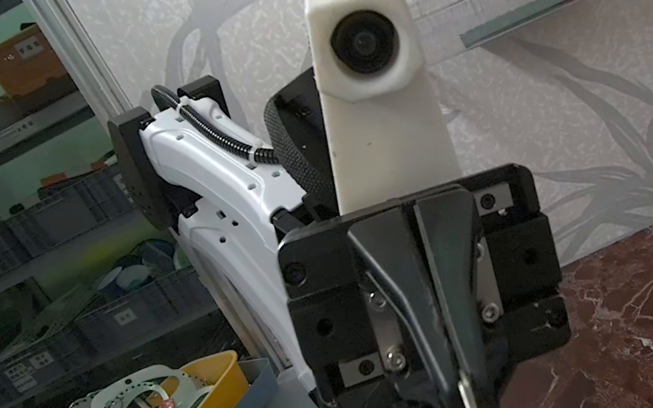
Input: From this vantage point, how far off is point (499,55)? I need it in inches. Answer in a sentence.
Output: The depth of point (499,55) is 26.8 in.
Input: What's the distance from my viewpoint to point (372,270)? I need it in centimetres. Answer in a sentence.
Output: Point (372,270) sits 15.7 cm from the camera.
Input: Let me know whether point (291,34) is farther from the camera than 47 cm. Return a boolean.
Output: true
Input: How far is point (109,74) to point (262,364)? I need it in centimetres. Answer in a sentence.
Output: The direct distance between point (109,74) and point (262,364) works out to 45.8 cm.
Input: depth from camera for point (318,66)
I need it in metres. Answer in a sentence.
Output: Point (318,66) sits 0.168 m from the camera.
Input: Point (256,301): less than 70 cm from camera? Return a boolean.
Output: true
